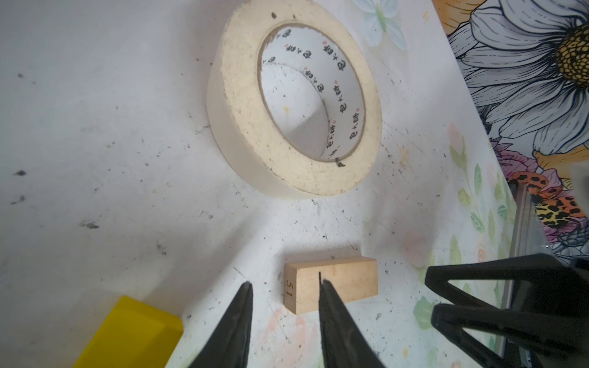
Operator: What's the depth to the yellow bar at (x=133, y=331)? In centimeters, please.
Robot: 8.4
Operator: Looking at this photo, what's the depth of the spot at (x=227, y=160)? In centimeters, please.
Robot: 12.6
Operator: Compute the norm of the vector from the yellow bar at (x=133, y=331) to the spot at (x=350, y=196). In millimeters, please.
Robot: 154
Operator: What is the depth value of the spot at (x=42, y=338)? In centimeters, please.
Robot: 8.1
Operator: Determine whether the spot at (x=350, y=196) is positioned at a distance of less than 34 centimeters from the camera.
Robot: yes
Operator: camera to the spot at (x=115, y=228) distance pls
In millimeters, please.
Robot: 96
